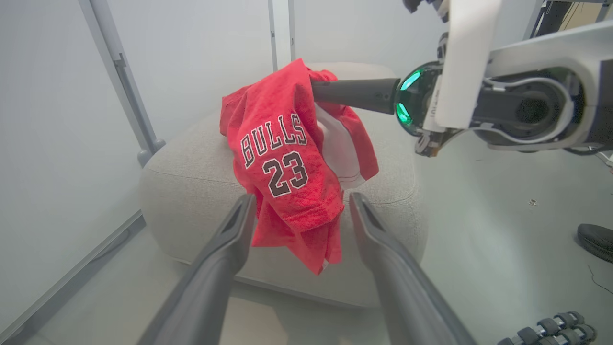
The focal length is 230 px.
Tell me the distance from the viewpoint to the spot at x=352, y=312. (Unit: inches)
The spot at x=352, y=312 appears at a camera distance of 21.6 inches.
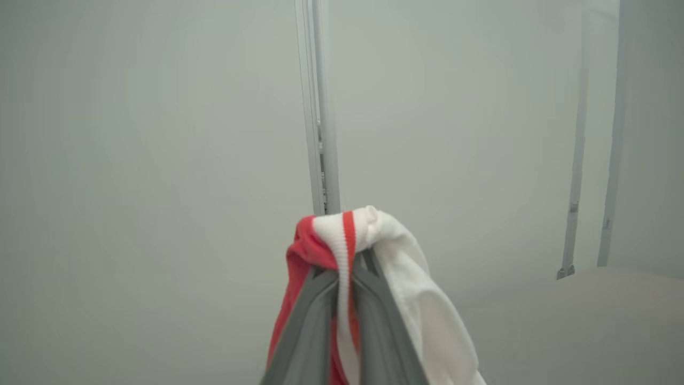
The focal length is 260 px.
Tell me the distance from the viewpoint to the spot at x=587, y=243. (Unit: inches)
The spot at x=587, y=243 appears at a camera distance of 39.1 inches.
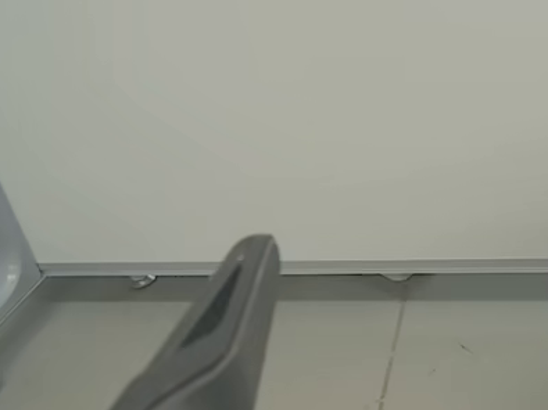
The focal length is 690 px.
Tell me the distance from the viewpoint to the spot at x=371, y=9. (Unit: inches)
The spot at x=371, y=9 appears at a camera distance of 26.5 inches.
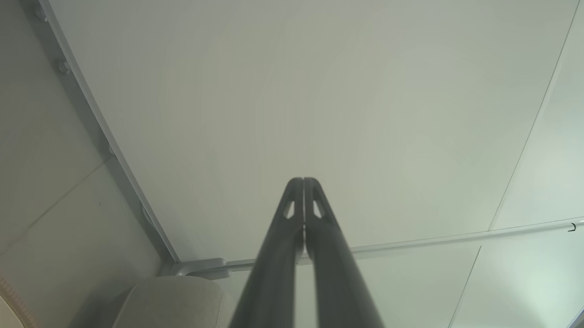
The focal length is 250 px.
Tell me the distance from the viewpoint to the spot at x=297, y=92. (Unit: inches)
The spot at x=297, y=92 appears at a camera distance of 24.4 inches.
